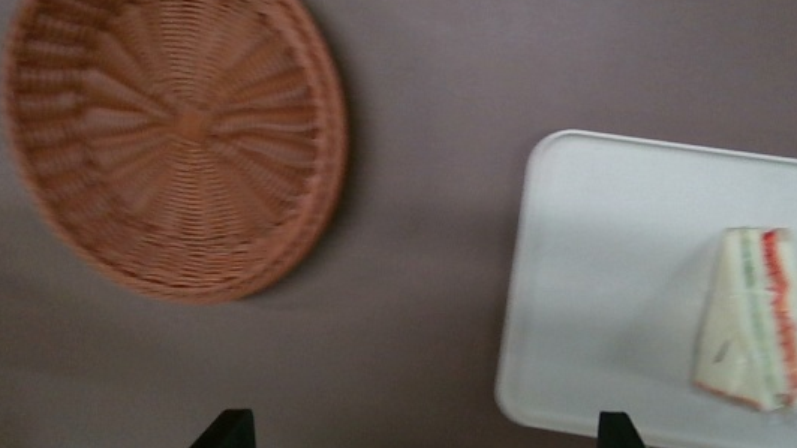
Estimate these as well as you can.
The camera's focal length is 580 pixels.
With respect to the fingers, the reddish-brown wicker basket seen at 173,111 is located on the left.
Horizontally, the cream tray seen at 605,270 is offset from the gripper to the right.
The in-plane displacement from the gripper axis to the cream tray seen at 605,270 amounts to 12 centimetres to the right and 4 centimetres down.
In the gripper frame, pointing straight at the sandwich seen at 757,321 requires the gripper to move down.
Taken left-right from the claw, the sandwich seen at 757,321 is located 22 centimetres to the right.
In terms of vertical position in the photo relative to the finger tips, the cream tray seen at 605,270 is further up.
